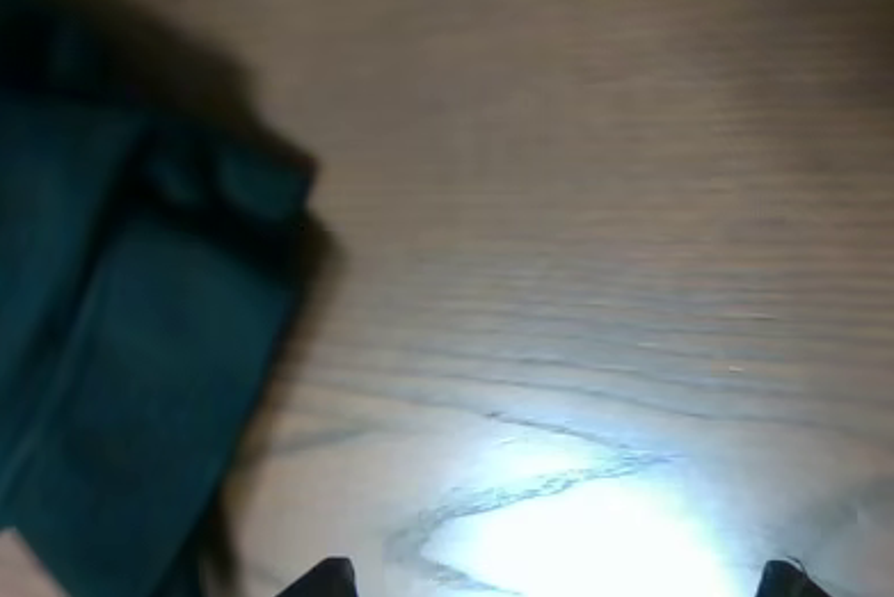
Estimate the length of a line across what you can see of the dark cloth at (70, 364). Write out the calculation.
Real span ≈ 21.7 cm
Edge pixels: (70, 14), (70, 595)
Span in pixels = 595 − 14 = 581 px
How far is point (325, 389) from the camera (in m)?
0.279
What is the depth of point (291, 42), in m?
0.264
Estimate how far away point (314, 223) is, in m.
0.271
